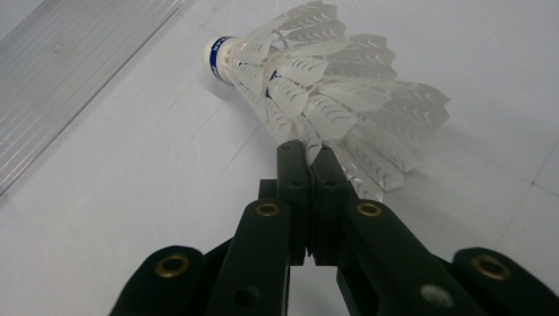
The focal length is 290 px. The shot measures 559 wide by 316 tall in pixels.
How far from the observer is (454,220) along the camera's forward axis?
0.389 feet

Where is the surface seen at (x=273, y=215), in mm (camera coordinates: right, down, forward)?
(-1, 14, 72)

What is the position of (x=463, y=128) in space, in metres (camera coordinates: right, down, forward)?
(0.085, -0.014, 0.132)

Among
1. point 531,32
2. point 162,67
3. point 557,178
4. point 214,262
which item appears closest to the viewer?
point 214,262

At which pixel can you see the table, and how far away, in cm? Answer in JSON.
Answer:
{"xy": [132, 217], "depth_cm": 15.8}

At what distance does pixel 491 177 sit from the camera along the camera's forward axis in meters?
0.121

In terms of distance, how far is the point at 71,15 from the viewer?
0.823 feet

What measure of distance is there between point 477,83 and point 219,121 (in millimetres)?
136

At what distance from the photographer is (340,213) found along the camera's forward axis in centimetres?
7.9

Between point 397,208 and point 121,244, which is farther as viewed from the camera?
point 121,244

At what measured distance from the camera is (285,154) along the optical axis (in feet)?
0.325

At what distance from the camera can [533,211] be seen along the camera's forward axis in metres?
0.113

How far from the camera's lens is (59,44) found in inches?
9.39

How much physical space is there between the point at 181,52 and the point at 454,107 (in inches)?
6.76

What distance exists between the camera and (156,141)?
0.573 ft

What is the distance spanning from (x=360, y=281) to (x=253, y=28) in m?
0.173

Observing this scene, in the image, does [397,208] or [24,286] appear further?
[24,286]

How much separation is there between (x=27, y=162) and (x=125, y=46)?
0.350 feet
